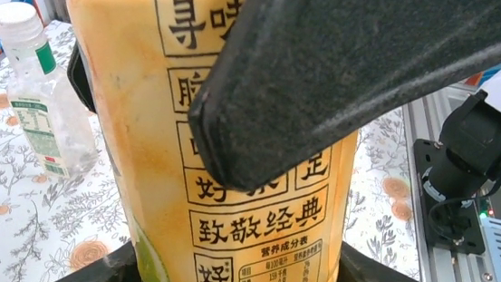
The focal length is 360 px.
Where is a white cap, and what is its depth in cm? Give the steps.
Position in the image: (16, 23)
Edge pixels: (6, 3), (25, 41)
Apparent size = √((25 - 6)² + (41 - 3)²) = 42 px
Actual size ≈ 4.0 cm
Distance from the camera = focal length × actual size / apparent size = 360 × 4.0 / 42 = 34.3 cm
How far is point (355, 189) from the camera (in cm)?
49.1
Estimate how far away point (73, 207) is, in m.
0.432
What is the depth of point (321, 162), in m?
0.066
